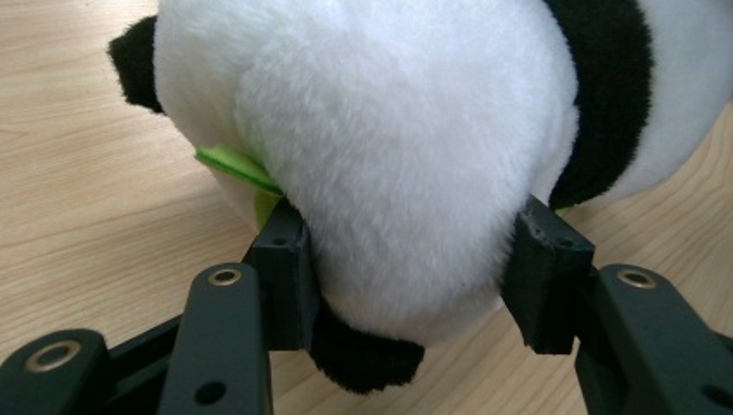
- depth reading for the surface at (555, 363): 0.16 meters.
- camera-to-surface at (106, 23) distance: 0.24 meters.
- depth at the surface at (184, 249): 0.15 meters.
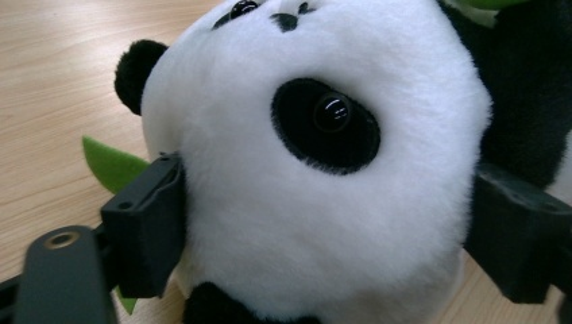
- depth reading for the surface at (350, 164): 0.07 meters.
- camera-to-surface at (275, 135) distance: 0.08 meters.
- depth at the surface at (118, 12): 0.26 meters.
